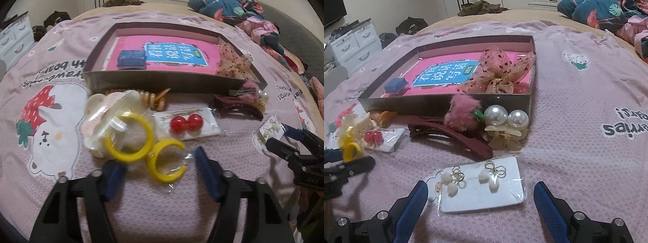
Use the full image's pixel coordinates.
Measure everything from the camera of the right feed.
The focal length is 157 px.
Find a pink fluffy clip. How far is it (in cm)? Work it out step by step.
Pixel: (462, 115)
Edge pixels: (457, 130), (471, 96)
Size in pixels = √((471 − 457)² + (130 − 96)²) = 37 px
True size ≈ 3.6 cm
Depth = focal length × true size ÷ size in pixels = 157 × 3.6 ÷ 37 = 15.3 cm
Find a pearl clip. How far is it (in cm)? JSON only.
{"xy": [506, 125], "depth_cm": 14.3}
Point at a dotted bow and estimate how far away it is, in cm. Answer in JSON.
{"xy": [500, 69], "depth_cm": 19.8}
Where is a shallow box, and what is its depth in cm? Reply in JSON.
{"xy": [444, 100], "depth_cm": 16.9}
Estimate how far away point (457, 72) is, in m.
0.261
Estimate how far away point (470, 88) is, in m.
0.193
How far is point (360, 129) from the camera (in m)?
0.197
